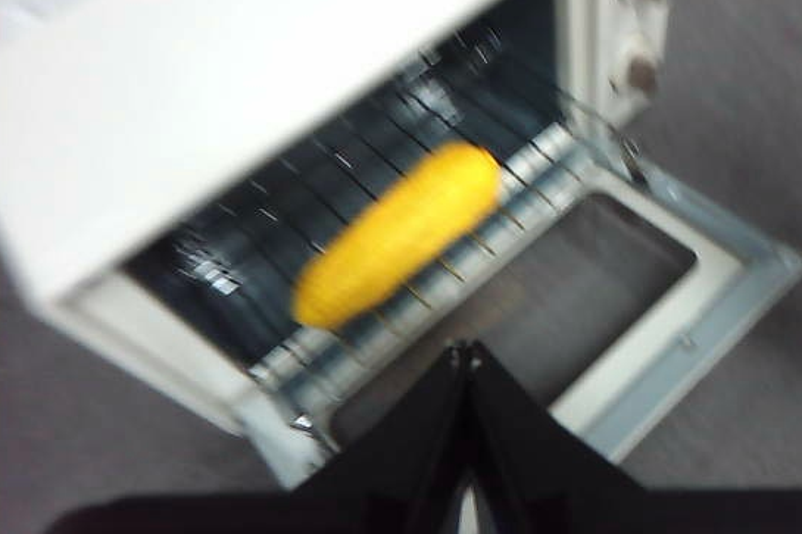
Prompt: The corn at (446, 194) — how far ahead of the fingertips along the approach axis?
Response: approx. 0.241 m

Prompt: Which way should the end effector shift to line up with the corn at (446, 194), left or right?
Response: left

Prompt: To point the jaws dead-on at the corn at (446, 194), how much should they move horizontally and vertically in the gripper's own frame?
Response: 0.011 m to the left; 0.039 m down

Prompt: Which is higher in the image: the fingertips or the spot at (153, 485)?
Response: the fingertips

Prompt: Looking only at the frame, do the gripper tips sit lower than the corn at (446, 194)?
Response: yes

